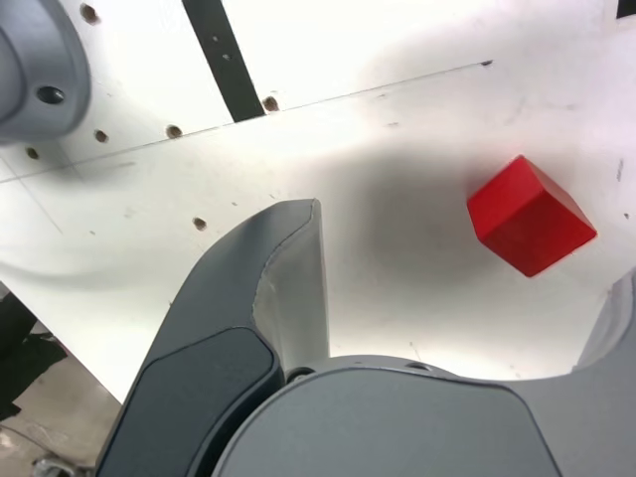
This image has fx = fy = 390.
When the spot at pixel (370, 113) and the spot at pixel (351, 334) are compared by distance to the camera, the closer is the spot at pixel (370, 113).
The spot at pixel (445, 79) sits 0.193 m from the camera.
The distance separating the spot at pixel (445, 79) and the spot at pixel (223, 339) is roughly 0.175 m.
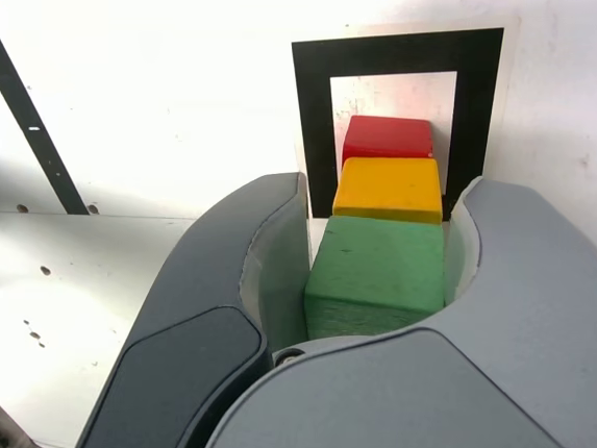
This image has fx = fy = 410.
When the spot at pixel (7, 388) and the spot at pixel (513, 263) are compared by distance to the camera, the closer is the spot at pixel (513, 263).
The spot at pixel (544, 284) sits 0.067 m from the camera.
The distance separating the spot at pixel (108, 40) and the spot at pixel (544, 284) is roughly 0.235 m.
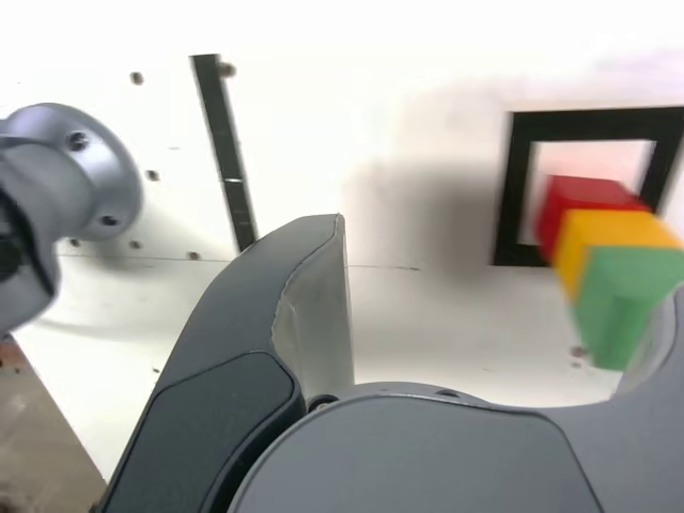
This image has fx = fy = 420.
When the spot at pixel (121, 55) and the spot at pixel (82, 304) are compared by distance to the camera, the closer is the spot at pixel (121, 55).
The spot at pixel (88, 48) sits 0.262 m from the camera.
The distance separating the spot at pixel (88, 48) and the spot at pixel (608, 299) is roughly 0.323 m.
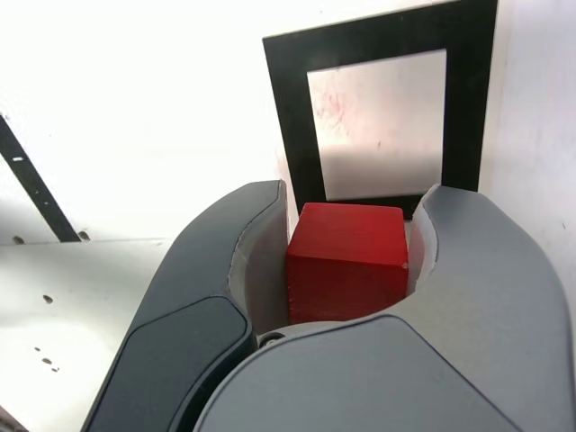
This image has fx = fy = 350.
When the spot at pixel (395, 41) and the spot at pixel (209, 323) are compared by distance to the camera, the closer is the spot at pixel (209, 323).
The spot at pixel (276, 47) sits 0.162 m from the camera.
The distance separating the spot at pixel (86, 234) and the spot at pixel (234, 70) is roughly 0.170 m.
